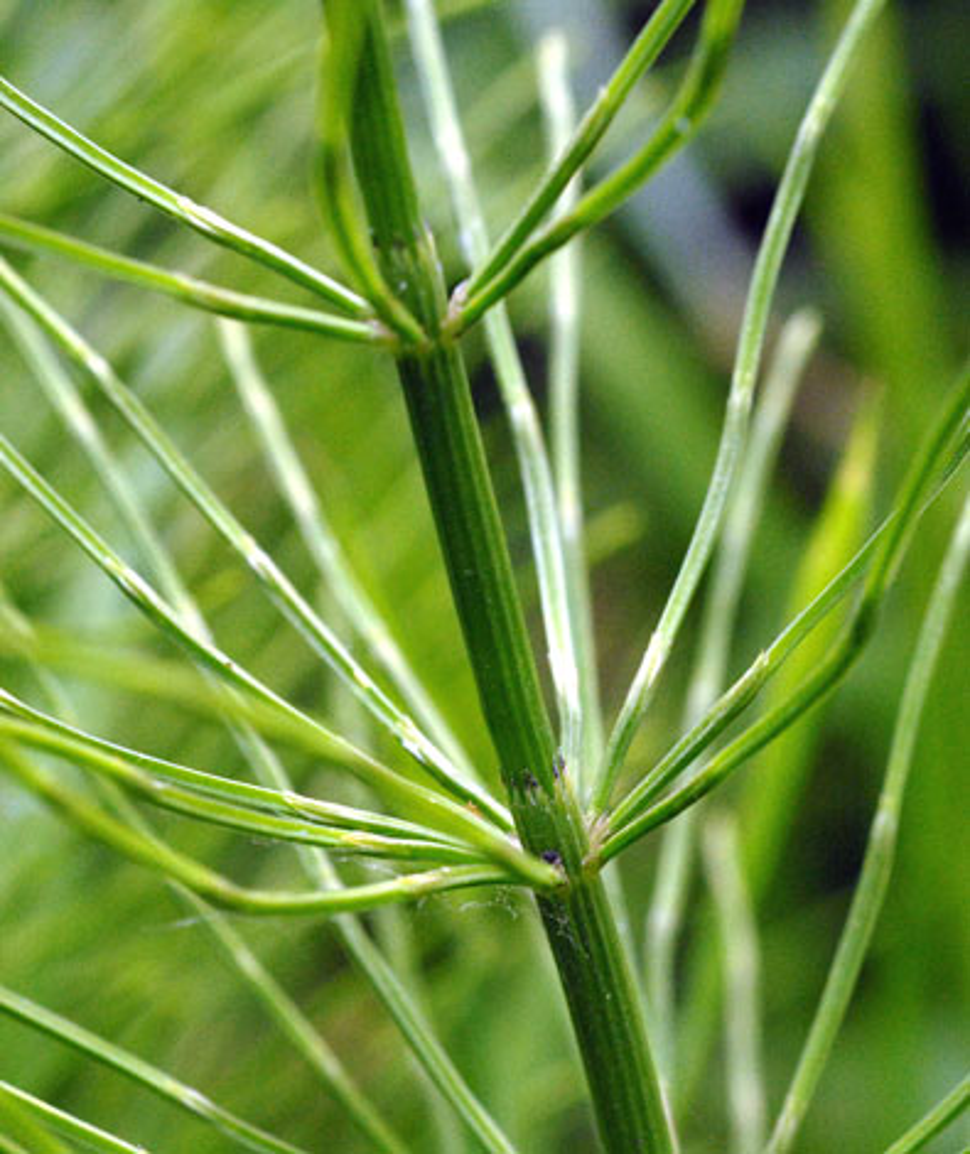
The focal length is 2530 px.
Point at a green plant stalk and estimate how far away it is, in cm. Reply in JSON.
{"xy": [568, 408], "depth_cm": 16.0}
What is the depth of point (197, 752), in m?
0.19
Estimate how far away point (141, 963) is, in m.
0.17
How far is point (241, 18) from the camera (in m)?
0.20
